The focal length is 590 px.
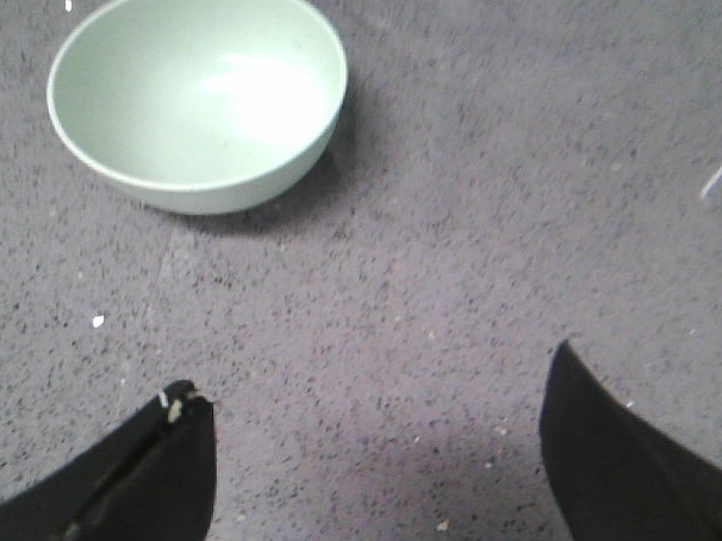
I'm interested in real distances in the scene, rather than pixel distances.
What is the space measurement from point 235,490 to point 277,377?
4.8cm

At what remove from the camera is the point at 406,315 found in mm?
274

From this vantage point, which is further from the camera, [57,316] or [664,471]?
[57,316]

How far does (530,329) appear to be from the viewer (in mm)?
273

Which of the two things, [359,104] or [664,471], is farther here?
[359,104]

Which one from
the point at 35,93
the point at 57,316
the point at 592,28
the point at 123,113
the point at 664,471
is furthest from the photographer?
the point at 592,28

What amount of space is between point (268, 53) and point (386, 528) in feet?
0.806

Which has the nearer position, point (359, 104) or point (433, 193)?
point (433, 193)

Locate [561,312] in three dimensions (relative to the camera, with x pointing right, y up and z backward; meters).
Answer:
(0.094, -0.020, -0.277)

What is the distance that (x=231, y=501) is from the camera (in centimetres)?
23.6

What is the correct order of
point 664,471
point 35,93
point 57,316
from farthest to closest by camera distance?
point 35,93 > point 57,316 > point 664,471

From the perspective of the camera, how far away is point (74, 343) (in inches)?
10.41

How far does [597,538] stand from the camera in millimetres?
93

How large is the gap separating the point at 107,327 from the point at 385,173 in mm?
156

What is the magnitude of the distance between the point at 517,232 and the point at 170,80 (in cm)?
20.5

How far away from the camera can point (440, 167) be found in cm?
31.5

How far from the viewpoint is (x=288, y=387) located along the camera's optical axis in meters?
0.257

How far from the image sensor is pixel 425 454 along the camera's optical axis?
0.807 feet

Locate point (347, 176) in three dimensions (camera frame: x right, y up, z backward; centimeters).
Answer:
(-0.7, 5.0, -31.2)

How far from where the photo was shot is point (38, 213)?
0.972 ft

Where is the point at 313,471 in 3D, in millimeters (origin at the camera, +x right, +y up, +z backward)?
(-19, -82, -242)

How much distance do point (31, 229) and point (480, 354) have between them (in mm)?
226

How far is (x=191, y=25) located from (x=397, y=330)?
197mm
